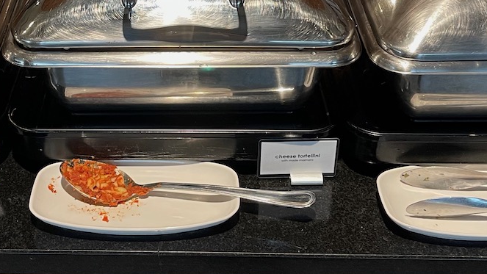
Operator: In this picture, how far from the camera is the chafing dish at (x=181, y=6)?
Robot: 1.16 metres
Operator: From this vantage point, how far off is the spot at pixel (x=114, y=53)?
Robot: 1.14 metres
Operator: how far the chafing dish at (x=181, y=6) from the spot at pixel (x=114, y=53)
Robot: 0.09 metres
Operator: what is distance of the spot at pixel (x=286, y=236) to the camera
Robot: 1.21 metres
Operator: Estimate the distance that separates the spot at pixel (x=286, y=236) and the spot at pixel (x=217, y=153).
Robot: 0.12 metres
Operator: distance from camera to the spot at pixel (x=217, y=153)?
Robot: 1.24 metres
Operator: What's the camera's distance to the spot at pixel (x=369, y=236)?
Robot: 1.20 metres
